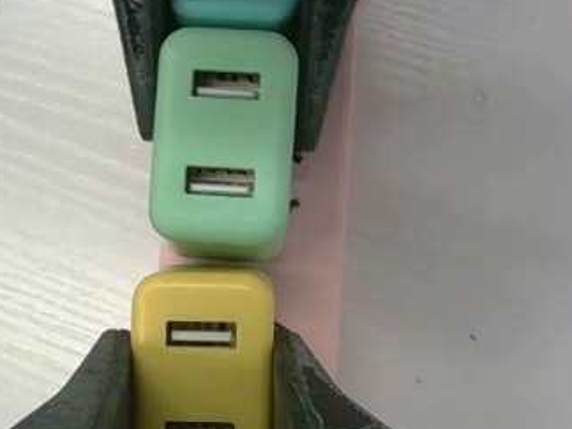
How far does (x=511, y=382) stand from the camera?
0.23 meters

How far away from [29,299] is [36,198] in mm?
32

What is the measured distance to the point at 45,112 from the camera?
0.23 metres

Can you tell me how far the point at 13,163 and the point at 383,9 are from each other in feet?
0.40

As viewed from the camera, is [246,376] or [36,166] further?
[36,166]

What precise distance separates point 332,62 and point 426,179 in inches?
3.64

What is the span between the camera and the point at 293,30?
14.4 centimetres

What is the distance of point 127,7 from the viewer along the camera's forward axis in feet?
0.45

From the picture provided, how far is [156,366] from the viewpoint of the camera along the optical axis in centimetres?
13.2

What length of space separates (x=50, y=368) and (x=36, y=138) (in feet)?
0.23

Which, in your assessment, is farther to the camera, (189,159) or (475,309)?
(475,309)

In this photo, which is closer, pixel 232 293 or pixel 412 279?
pixel 232 293

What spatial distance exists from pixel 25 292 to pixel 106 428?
150 mm

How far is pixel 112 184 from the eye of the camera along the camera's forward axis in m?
0.23

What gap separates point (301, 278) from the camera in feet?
0.61

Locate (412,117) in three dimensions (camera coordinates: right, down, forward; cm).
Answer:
(3.7, -2.8, 23.3)

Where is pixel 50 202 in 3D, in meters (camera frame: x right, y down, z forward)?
(-0.073, -0.004, 0.232)

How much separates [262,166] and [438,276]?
109 mm

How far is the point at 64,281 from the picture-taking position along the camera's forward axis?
0.759ft

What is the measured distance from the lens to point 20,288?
0.758 feet

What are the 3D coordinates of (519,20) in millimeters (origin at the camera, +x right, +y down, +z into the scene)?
(67, -56, 234)
